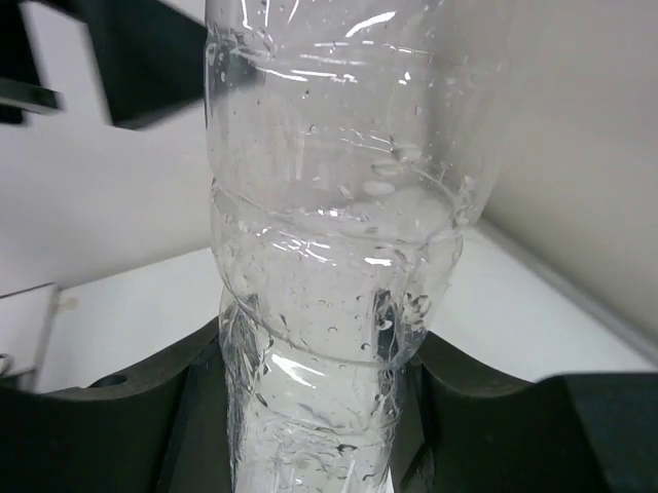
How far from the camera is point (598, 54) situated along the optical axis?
0.484 meters

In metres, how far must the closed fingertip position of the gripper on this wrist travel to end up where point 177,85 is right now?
0.121

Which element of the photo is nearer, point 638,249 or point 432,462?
point 432,462

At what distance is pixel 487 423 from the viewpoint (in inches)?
1.88

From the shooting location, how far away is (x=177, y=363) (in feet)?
0.279

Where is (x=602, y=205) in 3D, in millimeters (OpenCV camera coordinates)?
(363, -58, 537)

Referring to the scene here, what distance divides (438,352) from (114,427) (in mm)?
63

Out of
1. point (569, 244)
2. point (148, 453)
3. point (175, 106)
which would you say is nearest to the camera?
point (148, 453)

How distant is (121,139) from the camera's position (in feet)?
1.990

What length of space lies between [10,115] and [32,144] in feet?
1.703

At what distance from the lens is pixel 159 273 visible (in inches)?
27.22

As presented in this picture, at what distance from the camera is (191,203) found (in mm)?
694

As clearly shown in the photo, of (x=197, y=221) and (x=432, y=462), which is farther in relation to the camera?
(x=197, y=221)

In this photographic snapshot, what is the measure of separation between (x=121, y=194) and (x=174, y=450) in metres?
0.666

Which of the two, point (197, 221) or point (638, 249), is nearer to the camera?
point (638, 249)

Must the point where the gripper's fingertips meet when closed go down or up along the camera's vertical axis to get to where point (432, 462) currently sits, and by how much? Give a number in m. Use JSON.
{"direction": "down", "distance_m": 0.017}

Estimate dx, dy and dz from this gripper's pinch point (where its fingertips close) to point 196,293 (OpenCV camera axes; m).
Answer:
(-0.206, 0.050, 0.489)

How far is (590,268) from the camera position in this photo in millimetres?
584

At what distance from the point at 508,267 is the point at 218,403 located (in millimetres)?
579

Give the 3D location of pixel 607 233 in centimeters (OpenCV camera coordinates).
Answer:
(37.3, -2.1, 54.3)

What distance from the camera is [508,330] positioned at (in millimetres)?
506

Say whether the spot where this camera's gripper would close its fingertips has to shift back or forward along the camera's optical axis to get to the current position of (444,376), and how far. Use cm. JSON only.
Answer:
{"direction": "back", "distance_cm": 7.5}

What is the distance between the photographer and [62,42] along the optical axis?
20.57 inches

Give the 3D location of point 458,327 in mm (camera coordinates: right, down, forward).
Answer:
(162, 100, 519)

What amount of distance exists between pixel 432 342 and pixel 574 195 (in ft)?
1.934

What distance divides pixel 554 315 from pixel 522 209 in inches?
9.15

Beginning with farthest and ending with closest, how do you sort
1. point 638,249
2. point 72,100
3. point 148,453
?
1. point 72,100
2. point 638,249
3. point 148,453
